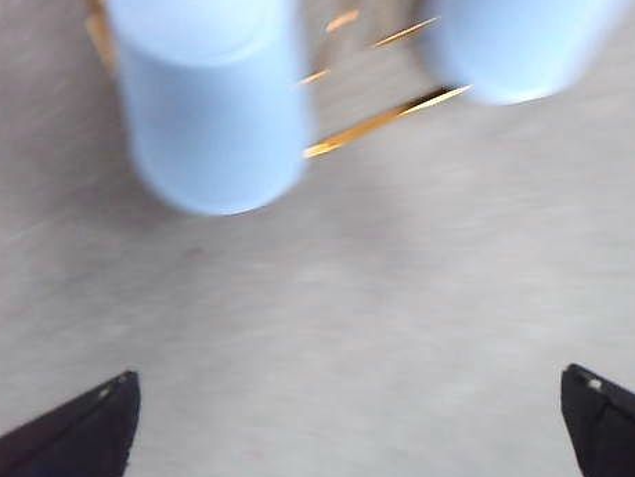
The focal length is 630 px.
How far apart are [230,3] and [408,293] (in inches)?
7.63

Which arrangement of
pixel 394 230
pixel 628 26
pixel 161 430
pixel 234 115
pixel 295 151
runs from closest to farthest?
pixel 234 115 < pixel 295 151 < pixel 161 430 < pixel 394 230 < pixel 628 26

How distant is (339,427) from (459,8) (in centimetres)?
22.5

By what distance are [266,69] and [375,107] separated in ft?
0.515

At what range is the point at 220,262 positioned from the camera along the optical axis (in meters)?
0.343

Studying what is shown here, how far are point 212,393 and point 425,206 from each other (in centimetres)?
15.6

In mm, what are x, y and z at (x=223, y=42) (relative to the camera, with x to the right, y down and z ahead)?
(-29, -62, 203)

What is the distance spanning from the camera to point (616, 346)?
352 millimetres

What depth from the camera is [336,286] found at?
345 mm

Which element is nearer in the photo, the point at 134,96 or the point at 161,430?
the point at 134,96

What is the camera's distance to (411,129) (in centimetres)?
36.4

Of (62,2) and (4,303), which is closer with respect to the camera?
(4,303)

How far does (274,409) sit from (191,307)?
0.070 meters

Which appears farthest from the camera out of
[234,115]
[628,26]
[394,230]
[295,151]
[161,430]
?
[628,26]

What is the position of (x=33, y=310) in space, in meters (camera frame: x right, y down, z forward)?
(-0.145, 0.037, 0.331)

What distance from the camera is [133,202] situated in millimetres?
344

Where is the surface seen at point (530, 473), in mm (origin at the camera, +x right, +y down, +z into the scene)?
(117, 129, 336)

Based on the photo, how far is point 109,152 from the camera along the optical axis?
348 millimetres

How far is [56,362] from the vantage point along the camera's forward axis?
0.327 m

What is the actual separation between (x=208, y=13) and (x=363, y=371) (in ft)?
0.672

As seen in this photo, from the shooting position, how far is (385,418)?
13.18 inches

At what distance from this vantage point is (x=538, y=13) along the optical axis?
27.8cm

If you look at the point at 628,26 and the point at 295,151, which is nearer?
the point at 295,151
